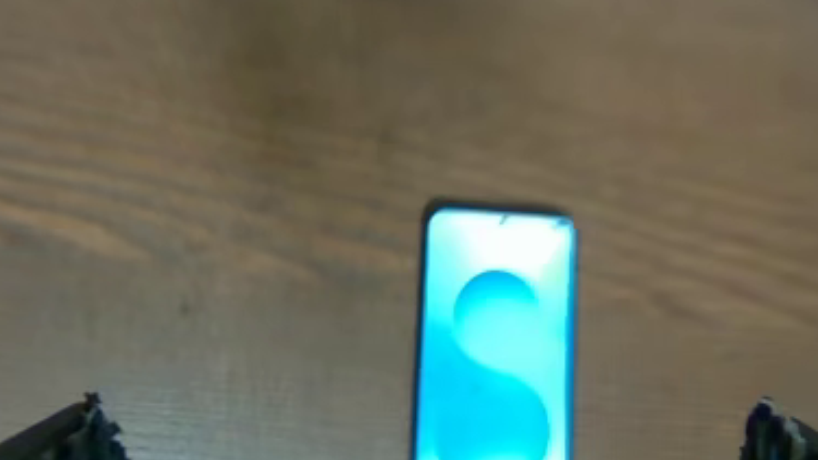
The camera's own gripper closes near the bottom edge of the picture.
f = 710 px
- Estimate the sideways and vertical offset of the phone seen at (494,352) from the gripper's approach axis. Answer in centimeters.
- Right by 2.6 centimeters, down by 13.8 centimeters
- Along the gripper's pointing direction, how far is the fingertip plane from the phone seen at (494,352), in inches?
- 7.8 inches
